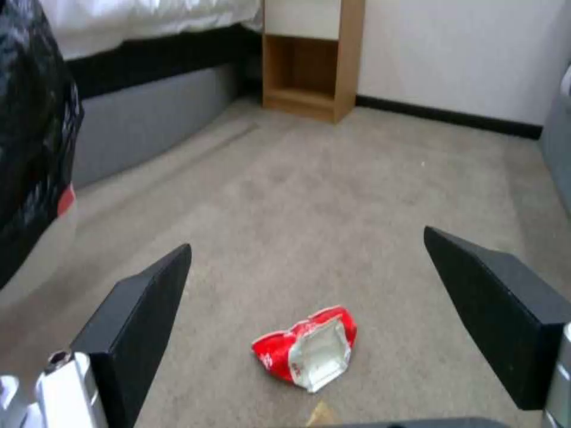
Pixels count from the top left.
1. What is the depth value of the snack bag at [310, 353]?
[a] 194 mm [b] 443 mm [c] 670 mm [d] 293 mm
b
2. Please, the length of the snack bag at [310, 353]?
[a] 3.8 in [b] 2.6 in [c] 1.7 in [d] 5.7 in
d
